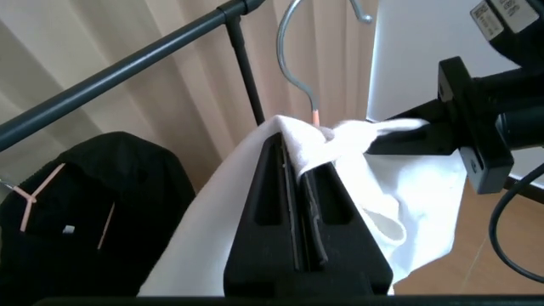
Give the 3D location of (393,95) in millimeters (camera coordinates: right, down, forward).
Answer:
(669, -307, 1472)

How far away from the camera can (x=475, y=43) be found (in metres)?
1.060

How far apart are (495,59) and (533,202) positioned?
735 mm

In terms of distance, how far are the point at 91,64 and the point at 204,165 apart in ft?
1.489

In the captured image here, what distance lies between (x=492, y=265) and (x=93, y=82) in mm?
1526

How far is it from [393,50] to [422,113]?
126.2cm

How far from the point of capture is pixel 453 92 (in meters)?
0.220

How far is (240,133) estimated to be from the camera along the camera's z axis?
90.6 centimetres

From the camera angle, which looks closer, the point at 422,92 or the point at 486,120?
the point at 486,120

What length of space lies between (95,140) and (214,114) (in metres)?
0.355

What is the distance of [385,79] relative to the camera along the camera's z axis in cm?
143.7

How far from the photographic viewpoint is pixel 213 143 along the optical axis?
2.789ft

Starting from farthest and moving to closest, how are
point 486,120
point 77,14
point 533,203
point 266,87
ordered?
point 533,203
point 266,87
point 77,14
point 486,120

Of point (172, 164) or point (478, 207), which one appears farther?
point (478, 207)

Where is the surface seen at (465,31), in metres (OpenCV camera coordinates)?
(0.767, -0.473, 1.065)

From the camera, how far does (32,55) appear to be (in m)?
0.413

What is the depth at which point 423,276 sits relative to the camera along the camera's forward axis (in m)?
1.175

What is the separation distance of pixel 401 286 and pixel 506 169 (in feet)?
3.885

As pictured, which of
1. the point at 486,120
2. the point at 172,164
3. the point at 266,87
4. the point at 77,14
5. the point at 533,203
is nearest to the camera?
the point at 486,120

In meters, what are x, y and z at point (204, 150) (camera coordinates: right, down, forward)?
(-0.198, -0.008, 0.838)

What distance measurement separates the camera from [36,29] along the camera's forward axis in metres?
0.404

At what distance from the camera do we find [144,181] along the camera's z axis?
1.754ft

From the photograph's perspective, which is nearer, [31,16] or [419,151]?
[419,151]
